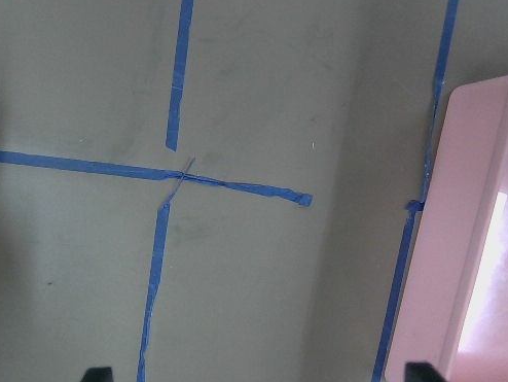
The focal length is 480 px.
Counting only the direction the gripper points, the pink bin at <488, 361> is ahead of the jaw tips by 33cm.
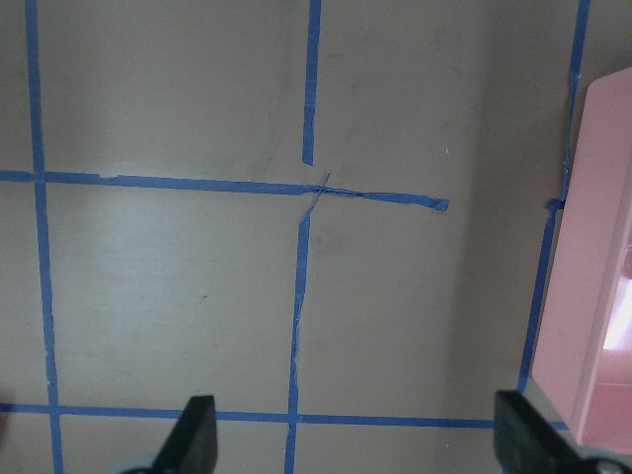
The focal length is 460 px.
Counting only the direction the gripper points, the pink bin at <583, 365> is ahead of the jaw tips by 21cm.
